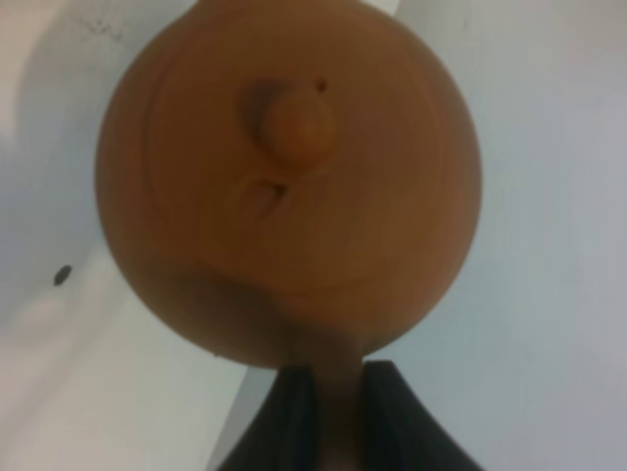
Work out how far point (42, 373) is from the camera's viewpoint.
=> approximately 248 mm
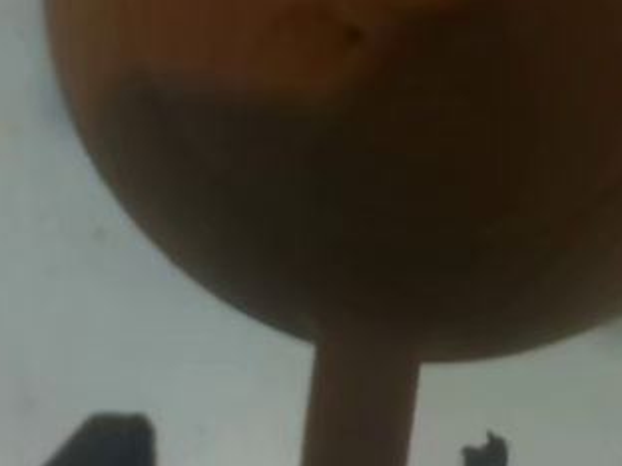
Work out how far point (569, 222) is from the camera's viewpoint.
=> approximately 116 mm
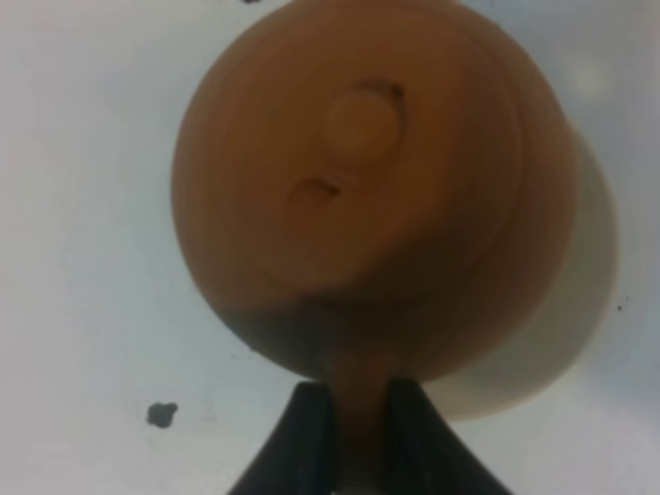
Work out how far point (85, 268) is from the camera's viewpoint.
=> approximately 209 mm
